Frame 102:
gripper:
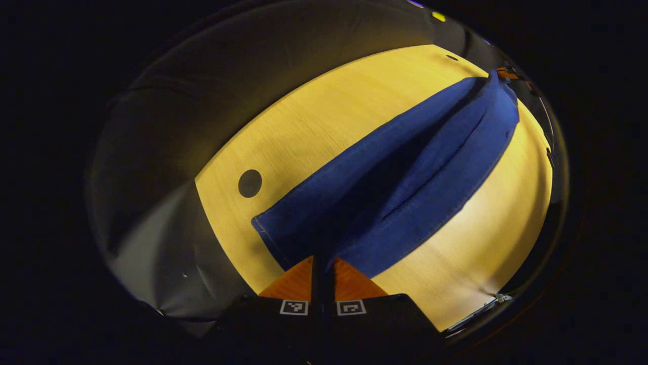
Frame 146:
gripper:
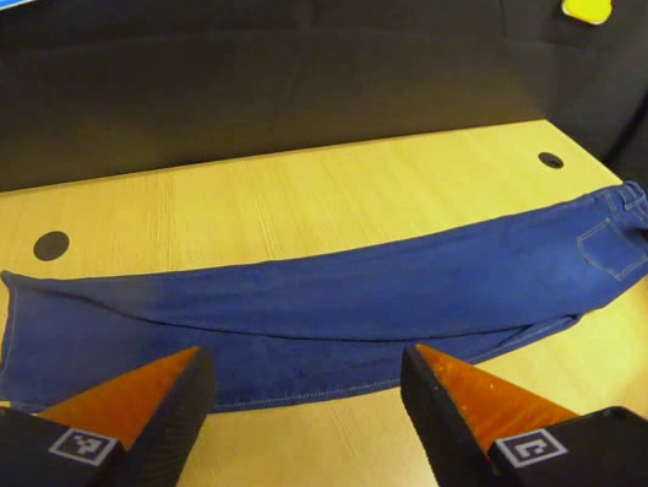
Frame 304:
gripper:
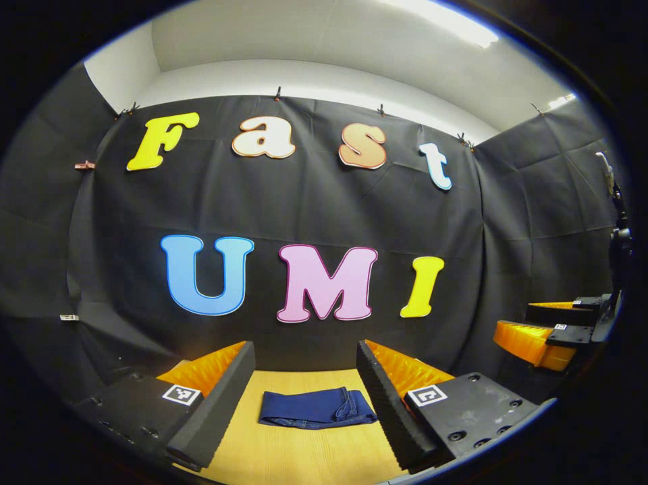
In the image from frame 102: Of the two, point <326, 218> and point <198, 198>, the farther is point <198, 198>.
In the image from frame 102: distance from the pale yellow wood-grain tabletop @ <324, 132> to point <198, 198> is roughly 339 mm
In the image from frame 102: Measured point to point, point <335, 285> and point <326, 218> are 151 mm apart.
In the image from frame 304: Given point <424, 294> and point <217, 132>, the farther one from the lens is point <424, 294>.
